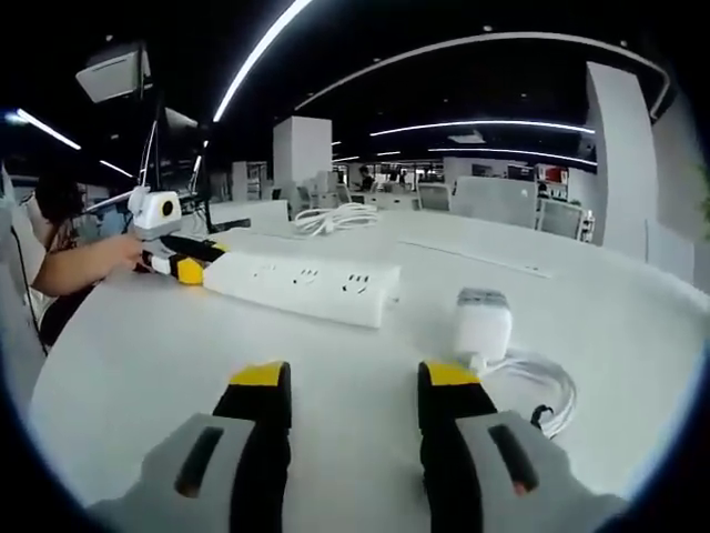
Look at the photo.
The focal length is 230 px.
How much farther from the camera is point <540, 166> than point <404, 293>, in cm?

approx. 296.2 cm

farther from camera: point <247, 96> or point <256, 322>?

point <247, 96>

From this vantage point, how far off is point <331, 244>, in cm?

approx. 42.4 cm

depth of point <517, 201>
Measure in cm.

approx. 89.8 cm

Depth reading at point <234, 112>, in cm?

approx. 363.1 cm

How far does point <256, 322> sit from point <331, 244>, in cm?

approx. 26.3 cm

